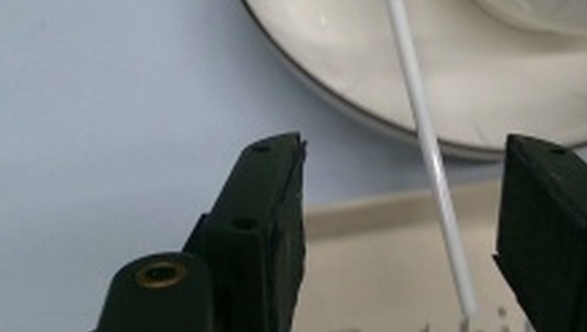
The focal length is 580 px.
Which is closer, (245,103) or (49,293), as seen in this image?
(49,293)

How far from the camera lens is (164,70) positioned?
0.213 metres

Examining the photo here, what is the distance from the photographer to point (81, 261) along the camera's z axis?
180 millimetres

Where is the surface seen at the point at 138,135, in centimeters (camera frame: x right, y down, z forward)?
(-5.1, -1.0, 20.1)

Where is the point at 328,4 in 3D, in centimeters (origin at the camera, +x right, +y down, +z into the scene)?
(1.4, -6.3, 22.7)

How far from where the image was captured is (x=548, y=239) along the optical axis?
0.281 ft

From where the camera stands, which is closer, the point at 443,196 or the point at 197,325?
the point at 197,325

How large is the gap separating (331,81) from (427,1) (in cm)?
5.9

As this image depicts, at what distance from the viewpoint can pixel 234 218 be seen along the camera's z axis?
0.081 meters

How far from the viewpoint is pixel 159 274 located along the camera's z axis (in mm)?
76

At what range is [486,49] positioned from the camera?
222 mm

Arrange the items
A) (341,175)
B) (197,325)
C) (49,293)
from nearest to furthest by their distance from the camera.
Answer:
(197,325) < (49,293) < (341,175)

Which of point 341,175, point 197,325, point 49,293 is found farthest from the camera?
point 341,175

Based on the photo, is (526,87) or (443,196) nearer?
(443,196)

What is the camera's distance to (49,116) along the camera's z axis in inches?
7.94

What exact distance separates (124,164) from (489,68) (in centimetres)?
13.6

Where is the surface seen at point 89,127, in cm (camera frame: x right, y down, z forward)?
(-6.6, -1.3, 20.1)

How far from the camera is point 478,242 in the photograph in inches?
7.37

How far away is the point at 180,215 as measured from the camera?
0.189 meters

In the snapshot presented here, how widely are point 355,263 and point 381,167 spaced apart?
38 mm

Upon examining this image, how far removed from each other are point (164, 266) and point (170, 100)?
5.47 inches

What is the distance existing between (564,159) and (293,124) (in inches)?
4.84

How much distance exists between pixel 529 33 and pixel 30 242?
0.635 ft
